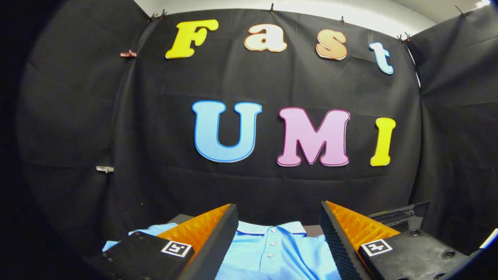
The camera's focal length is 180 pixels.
Judging by eye, the point at (255,200) is 80.9 centimeters from the camera.
The scene depth at the point at (272,42) is 83.9 centimeters.
The Euclidean distance from the point at (294,46) to the point at (299,53) measures 5.9 centimeters.
From the viewpoint of this photo, the point at (157,89) is 85.2 centimeters away.
The point at (299,53) lies at roughly 82.8 centimeters from the camera.
The distance separating the point at (157,89) and the point at (380,22) is roughly 165.2 centimeters.
